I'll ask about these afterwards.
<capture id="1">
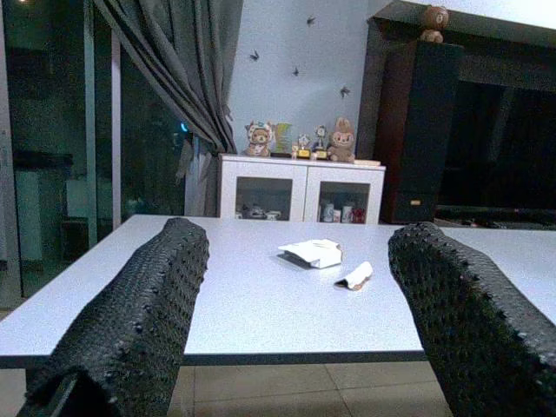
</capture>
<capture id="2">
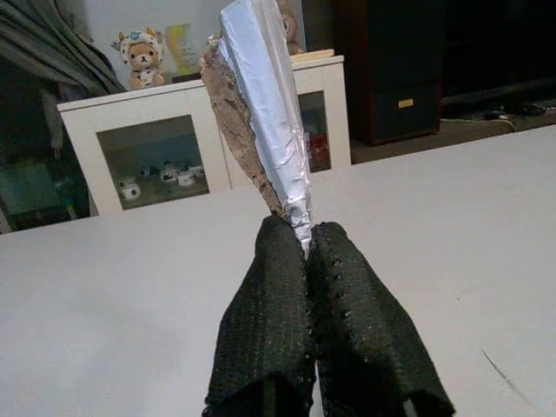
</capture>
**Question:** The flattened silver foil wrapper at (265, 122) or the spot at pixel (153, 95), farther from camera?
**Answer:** I'd go with the spot at pixel (153, 95).

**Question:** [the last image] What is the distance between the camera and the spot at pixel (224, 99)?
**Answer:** The depth is 100 mm.

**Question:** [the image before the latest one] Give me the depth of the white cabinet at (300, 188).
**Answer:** About 1466 mm.

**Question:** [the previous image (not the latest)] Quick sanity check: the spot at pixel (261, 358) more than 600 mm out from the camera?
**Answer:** no

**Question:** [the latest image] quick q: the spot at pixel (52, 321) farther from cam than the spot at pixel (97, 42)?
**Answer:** no

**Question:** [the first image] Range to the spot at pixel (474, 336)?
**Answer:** It's 67 mm away.

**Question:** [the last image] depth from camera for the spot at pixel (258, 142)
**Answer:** 97 mm from the camera.

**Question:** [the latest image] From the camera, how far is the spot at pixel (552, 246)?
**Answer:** Approximately 336 mm.

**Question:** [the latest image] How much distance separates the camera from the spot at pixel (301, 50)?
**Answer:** Approximately 1105 mm.

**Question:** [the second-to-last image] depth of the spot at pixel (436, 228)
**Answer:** Around 96 mm.

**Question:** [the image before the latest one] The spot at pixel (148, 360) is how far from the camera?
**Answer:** Estimated at 64 mm.

